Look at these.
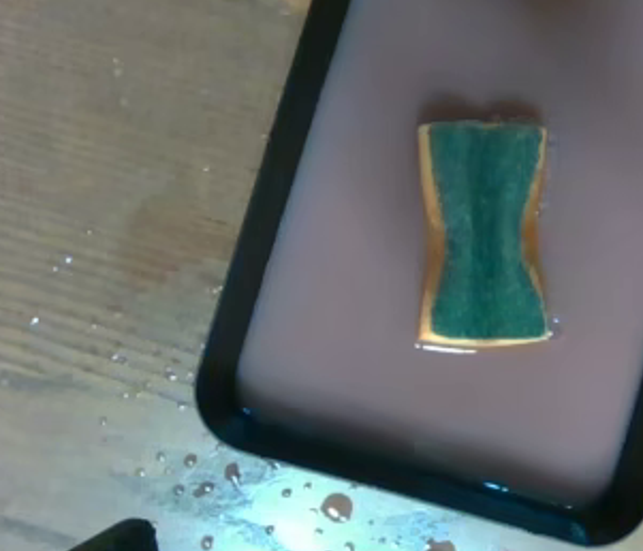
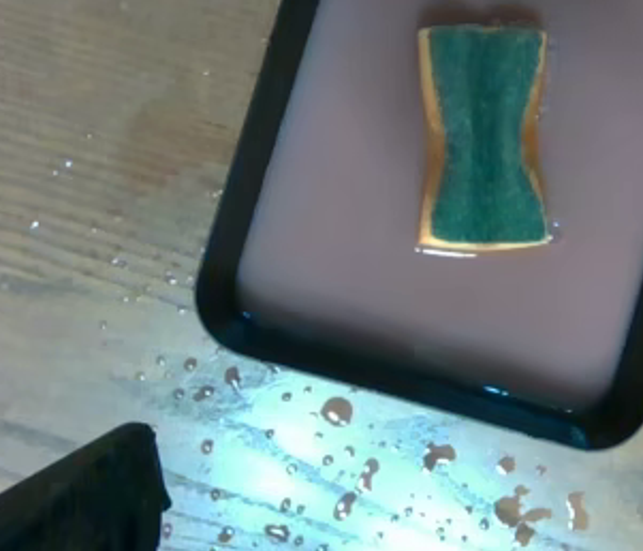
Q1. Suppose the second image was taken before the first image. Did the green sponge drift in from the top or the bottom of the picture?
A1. the top

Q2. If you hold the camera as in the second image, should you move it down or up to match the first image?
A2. up

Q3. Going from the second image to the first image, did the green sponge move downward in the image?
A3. yes

